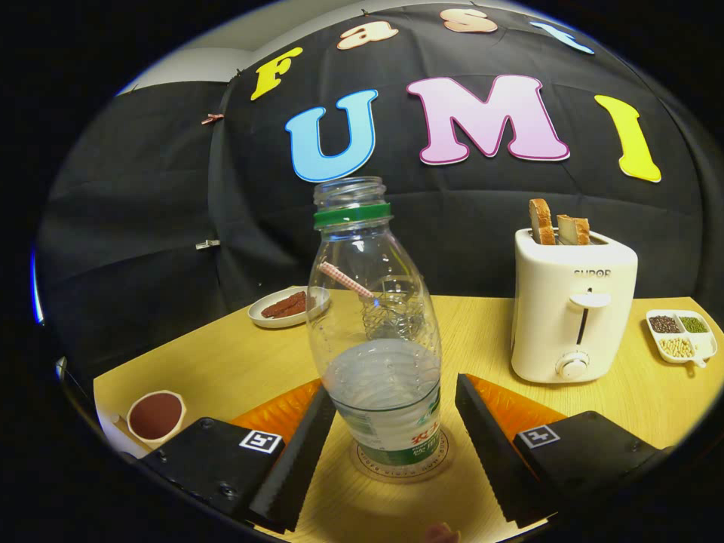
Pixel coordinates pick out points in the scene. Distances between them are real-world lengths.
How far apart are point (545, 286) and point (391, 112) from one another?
1.887 feet

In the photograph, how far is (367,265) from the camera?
0.090m

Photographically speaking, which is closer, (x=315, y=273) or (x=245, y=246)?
(x=315, y=273)

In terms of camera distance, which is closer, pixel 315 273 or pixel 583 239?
pixel 315 273

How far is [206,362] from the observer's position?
1.240ft

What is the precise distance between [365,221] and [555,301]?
0.166 meters

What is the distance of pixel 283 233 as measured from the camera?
2.604ft

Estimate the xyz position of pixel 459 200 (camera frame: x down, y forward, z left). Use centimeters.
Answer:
(-17.5, 47.2, -20.0)

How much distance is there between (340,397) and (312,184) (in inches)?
27.17

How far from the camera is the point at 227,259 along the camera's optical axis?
93.8cm

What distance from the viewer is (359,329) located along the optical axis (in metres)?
0.090

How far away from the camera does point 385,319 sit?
0.090 meters

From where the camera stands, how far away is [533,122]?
32.9cm

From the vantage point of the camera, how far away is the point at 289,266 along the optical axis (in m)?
0.840

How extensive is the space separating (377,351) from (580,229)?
23.3cm

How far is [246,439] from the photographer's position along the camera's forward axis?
0.064m

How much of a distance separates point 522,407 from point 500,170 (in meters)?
0.498

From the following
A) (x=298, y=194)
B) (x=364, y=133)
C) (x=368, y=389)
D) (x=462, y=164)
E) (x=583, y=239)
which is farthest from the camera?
(x=298, y=194)

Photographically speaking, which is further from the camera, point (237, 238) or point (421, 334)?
point (237, 238)

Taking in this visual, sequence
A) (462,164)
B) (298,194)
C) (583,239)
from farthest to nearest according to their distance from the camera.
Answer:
(298,194), (462,164), (583,239)

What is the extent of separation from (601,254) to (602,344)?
9.2cm

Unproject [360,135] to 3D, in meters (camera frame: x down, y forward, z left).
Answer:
(-0.401, 0.546, 0.016)

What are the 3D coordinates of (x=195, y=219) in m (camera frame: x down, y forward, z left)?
(-0.258, 0.868, 0.725)
